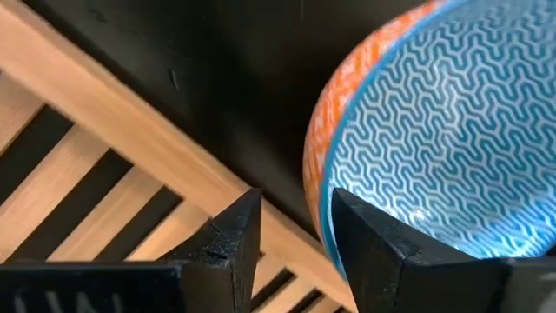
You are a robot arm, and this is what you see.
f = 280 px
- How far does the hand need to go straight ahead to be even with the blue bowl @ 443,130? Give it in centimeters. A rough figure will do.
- 3 centimeters.
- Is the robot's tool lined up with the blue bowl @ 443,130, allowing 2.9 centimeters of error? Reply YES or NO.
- NO
